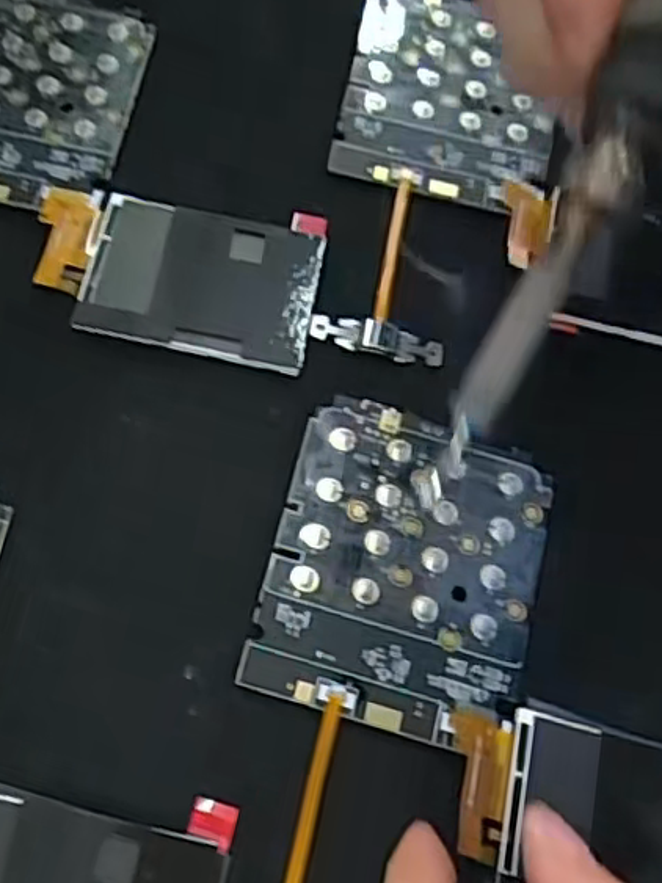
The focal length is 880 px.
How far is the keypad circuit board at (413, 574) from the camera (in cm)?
20.8
